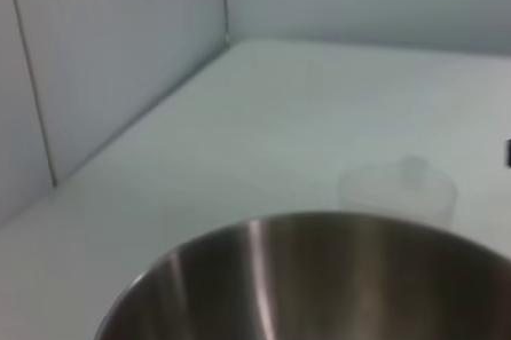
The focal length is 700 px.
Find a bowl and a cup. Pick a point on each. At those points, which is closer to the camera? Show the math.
Bowl: pixel (321, 324), depth ≈ 39.8 cm
Cup: pixel (398, 191), depth ≈ 54.5 cm
Comparison: 39.8 < 54.5
Answer: bowl
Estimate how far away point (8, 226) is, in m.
0.550
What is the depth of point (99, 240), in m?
0.525
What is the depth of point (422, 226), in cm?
36.8
